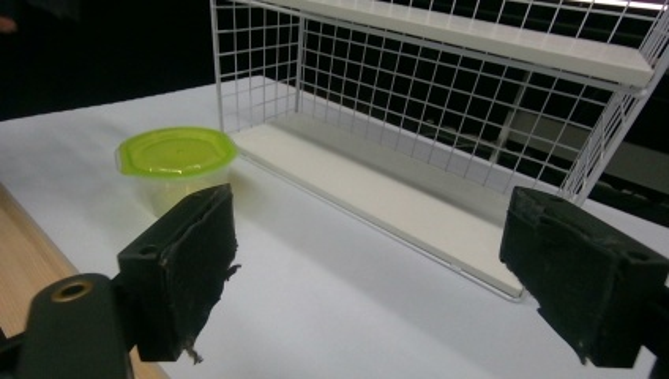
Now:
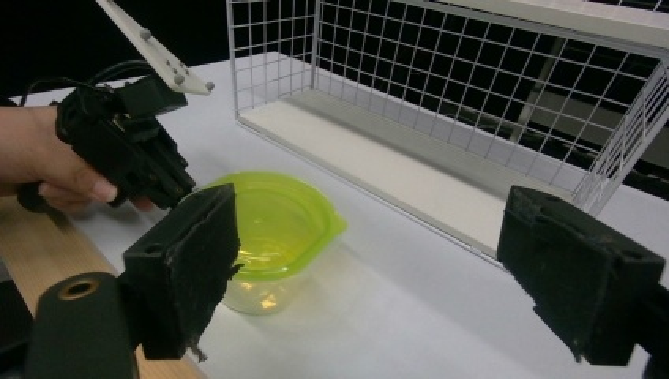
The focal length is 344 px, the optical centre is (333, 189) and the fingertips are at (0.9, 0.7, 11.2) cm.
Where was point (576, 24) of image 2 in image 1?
[539, 58]
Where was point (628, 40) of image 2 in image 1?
[586, 73]
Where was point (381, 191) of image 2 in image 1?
[364, 212]
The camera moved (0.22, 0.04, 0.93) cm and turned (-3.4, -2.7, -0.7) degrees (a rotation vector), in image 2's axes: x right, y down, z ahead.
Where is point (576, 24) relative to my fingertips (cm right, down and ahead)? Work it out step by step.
Match in image 1: (539, 58)
Lens distortion: small
Without the rotation = (539, 58) rotated by (3.4, 2.7, 0.7) degrees = (569, 32)
Shift in y = 32 - 24 = 8 px, too small to triangulate
Depth: about 20.9 cm
Right of the camera: about 14.9 cm
Down from the camera: about -10.1 cm
From the fingertips = (right, down, depth) - fingertips = (14.9, -10.1, 20.9) - (0.9, 0.7, 11.2) = (14.0, -10.8, 9.7) cm
Is that point where the fingertips would close? no
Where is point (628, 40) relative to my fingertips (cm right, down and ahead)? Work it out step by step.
Match in image 1: (586, 73)
Lens distortion: small
Without the rotation = (586, 73) rotated by (3.4, 2.7, 0.7) degrees = (620, 48)
Shift in x = 620 - 628 = -8 px, too small to triangulate
Depth: about 19.8 cm
Right of the camera = (x - centre x) * depth / focal length = (628 - 333) * 19.8 / 344 = 17.0 cm
Down from the camera = (y - centre y) * depth / focal length = (40 - 189) * 19.8 / 344 = -8.6 cm
From the fingertips = (right, down, depth) - fingertips = (17.0, -8.6, 19.8) - (0.9, 0.7, 11.2) = (16.1, -9.3, 8.6) cm
Is that point where the fingertips would close? no
